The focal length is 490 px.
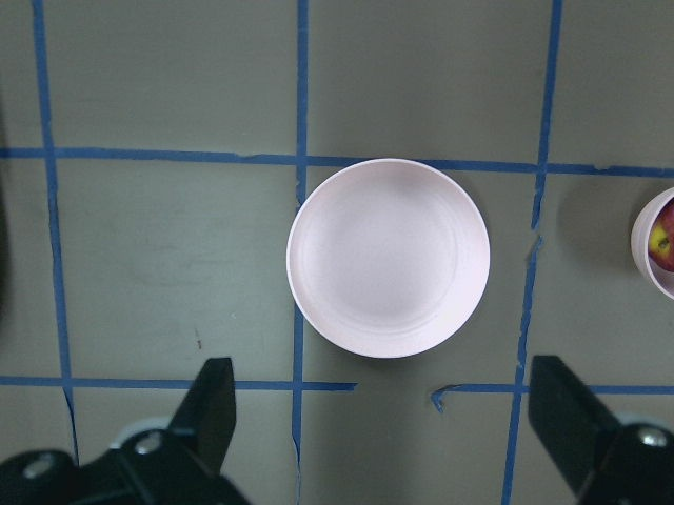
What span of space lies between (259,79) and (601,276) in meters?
0.403

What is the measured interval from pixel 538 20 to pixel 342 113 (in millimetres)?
206

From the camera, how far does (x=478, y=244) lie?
0.482 m

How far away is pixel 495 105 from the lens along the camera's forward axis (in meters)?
0.481

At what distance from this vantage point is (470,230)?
0.483m

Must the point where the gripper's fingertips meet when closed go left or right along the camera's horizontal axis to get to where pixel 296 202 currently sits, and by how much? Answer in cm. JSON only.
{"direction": "left", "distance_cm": 6.0}

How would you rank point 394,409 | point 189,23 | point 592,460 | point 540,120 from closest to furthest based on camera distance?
point 592,460 < point 189,23 < point 540,120 < point 394,409

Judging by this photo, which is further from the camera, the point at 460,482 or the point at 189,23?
the point at 460,482

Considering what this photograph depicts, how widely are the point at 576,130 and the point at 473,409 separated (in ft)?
1.021

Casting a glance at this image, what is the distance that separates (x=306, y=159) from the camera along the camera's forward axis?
0.482 m

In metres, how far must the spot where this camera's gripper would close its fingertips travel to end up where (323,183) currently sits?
0.319

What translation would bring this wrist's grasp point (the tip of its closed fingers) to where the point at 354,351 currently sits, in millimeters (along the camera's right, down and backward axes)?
(-3, 62, -328)

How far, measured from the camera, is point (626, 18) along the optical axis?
472mm

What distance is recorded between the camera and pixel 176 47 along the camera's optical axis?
1.498 feet

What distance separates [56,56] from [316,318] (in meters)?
0.345

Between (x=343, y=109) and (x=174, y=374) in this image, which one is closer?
(x=343, y=109)

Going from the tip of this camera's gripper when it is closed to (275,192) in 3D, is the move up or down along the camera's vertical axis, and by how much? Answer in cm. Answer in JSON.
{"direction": "up", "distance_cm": 9.6}

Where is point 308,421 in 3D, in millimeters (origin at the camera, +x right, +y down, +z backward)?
(-41, 185, -533)

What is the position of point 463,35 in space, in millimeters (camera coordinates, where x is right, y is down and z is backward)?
(112, -205, -467)

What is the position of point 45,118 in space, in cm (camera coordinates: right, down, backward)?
(-28.2, -12.4, -46.2)

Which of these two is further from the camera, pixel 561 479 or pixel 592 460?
pixel 561 479

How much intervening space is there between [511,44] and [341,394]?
1.285 ft

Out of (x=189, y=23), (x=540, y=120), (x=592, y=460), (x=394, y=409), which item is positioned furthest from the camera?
(x=394, y=409)

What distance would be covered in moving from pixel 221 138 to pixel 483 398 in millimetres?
387

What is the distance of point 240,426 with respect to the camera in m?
0.530

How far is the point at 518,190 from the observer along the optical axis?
1.633 feet

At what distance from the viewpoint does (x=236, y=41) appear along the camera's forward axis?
45.8 centimetres
